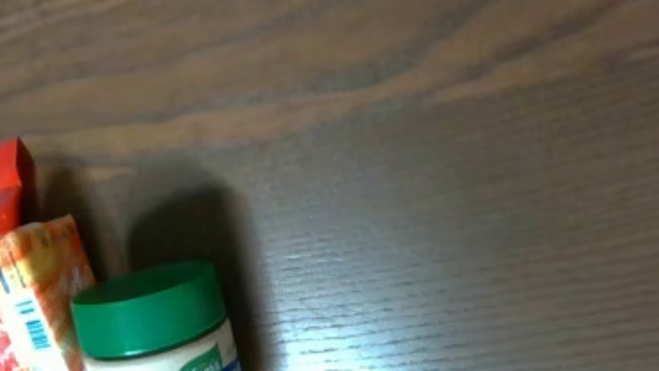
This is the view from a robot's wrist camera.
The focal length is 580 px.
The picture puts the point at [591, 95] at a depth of 0.247 m.
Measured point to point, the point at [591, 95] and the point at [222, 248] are 0.169 m apart.
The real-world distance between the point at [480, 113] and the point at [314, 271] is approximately 0.100 m.
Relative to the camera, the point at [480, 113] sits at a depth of 0.254 m.
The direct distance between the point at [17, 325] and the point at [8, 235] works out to 0.041 m.
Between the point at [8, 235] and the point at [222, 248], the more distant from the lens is the point at [222, 248].
